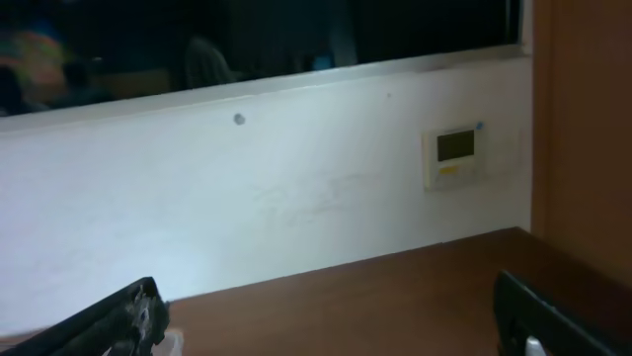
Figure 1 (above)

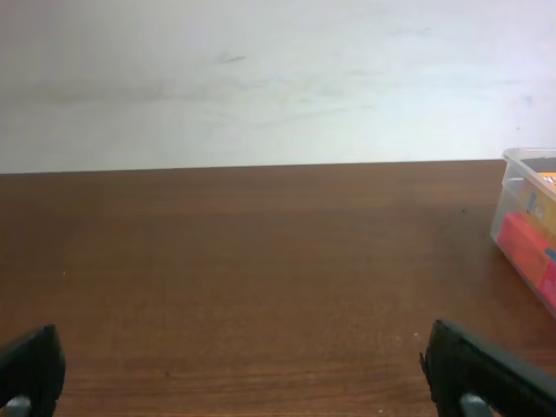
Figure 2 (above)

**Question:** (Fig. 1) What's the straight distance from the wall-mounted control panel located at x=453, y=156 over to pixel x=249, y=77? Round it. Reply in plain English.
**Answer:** Approximately 44 cm.

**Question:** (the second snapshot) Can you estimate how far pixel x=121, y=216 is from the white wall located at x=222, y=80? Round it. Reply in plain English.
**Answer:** About 25 cm.

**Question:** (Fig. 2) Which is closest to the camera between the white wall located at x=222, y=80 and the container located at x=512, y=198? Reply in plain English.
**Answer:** That would be the container.

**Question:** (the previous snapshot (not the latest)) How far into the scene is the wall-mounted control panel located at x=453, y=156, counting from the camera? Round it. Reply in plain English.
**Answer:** The depth is 66 cm.

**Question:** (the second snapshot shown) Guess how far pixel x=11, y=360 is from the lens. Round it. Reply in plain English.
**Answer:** Its depth is about 7 cm.

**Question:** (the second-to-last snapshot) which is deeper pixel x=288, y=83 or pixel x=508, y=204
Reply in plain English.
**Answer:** The more distant is pixel x=508, y=204.

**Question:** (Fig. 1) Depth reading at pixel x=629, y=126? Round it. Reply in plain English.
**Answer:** 50 cm.

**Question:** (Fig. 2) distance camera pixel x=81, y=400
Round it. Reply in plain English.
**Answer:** Close to 26 cm.

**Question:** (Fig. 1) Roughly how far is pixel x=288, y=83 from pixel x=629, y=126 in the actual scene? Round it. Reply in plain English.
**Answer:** Just about 56 cm.

